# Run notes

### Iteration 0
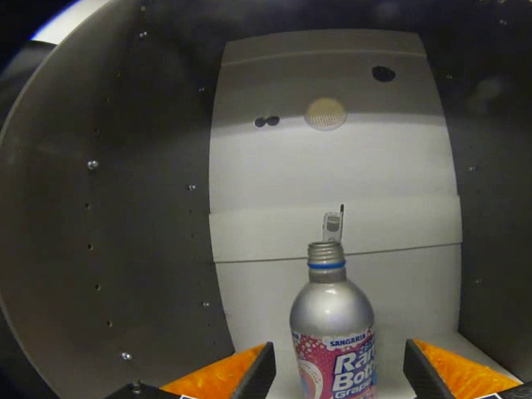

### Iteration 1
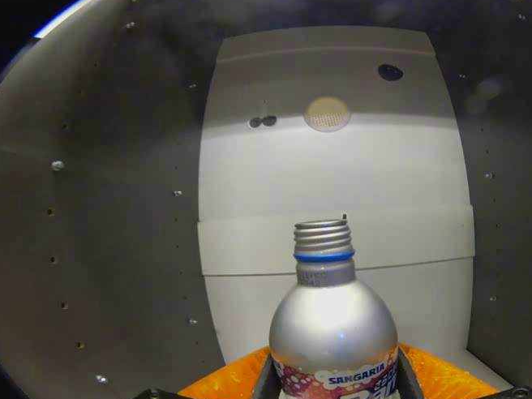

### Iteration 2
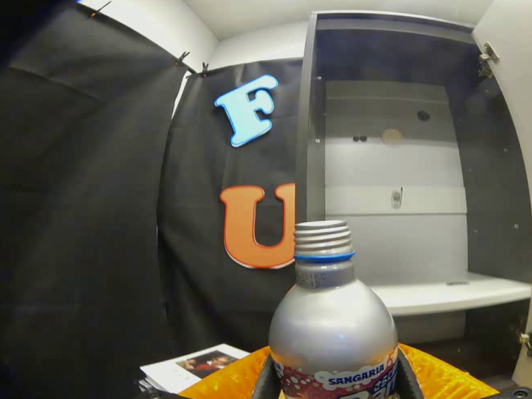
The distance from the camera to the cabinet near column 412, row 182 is 21.8 inches.
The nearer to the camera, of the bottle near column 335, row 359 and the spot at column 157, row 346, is the bottle near column 335, row 359.
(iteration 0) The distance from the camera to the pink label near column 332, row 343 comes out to 5.4 inches.
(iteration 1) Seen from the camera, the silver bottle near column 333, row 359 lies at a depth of 3.2 inches.
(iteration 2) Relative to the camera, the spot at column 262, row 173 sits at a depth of 35.1 inches.
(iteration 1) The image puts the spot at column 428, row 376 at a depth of 2.7 inches.
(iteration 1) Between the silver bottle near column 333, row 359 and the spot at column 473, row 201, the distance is 11.7 inches.
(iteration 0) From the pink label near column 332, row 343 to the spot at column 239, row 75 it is 17.3 inches.
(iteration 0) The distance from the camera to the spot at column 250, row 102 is 15.1 inches.
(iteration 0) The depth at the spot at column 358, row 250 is 12.6 inches.
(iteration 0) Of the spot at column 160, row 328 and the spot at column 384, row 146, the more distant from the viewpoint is the spot at column 384, row 146.
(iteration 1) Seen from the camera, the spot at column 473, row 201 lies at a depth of 9.8 inches.
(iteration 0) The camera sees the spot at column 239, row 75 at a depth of 15.6 inches.
